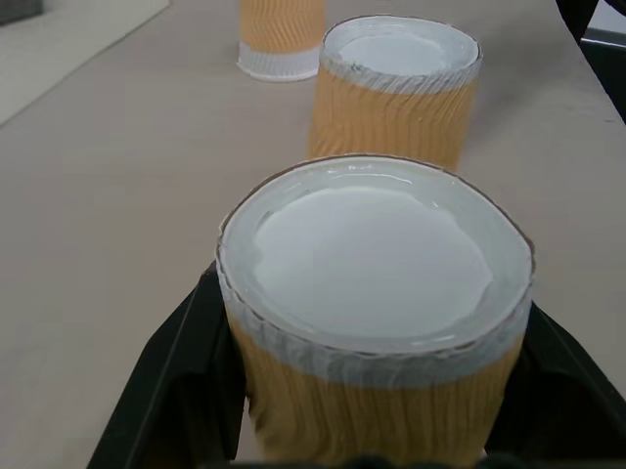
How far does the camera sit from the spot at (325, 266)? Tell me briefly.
6.6 centimetres, roughly.
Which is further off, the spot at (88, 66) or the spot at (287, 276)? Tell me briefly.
the spot at (88, 66)
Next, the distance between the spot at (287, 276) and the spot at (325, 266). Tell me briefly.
About 0.7 centimetres.
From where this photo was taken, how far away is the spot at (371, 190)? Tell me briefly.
The spot at (371, 190) sits about 7.8 centimetres away.
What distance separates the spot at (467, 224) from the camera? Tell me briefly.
The camera is 7.0 centimetres from the spot at (467, 224).
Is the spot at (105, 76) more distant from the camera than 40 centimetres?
No
